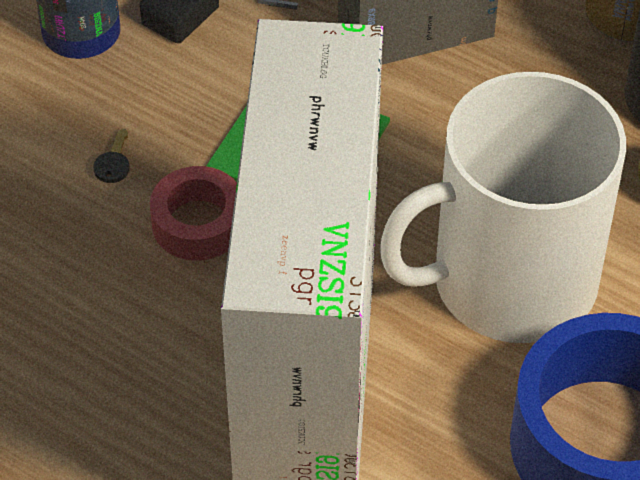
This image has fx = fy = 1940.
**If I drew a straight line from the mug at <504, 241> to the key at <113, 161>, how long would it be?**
Roughly 25.1 cm in a straight line.

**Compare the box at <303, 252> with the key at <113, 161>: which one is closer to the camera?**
The box, I think.

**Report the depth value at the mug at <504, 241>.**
Roughly 95.5 cm from the viewpoint.

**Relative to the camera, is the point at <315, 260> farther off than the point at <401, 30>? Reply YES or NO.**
NO.

